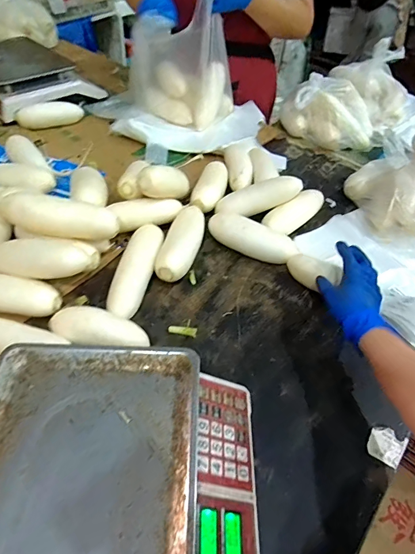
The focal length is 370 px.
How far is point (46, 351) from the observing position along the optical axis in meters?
0.468

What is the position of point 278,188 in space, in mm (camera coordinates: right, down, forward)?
(146, -183, 768)

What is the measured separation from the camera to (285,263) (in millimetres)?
700

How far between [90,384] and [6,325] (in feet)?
0.613

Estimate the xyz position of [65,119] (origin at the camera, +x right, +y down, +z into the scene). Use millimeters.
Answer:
(-383, -425, 1018)

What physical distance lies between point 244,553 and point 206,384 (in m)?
0.184

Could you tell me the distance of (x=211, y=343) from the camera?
0.602 m

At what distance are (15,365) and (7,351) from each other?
2.7cm

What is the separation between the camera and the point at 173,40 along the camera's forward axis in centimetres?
95.4

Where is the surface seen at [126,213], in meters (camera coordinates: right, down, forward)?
(-0.151, -0.118, 0.704)

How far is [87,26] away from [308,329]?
195.4 centimetres

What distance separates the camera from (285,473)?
1.563 ft

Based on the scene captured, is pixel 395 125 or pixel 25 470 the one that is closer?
pixel 25 470

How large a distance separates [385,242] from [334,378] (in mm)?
339

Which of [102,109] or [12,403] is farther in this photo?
[102,109]

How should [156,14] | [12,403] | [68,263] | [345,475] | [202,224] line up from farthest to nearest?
1. [156,14]
2. [202,224]
3. [68,263]
4. [345,475]
5. [12,403]

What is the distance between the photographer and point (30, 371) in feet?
1.487

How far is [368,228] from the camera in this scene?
0.797 metres

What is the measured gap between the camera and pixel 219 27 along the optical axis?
3.099 ft

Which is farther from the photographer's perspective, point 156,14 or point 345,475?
point 156,14

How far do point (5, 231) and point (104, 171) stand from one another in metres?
0.296

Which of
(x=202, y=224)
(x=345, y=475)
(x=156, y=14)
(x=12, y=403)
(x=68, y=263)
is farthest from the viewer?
(x=156, y=14)

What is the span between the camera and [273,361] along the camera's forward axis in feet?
1.919
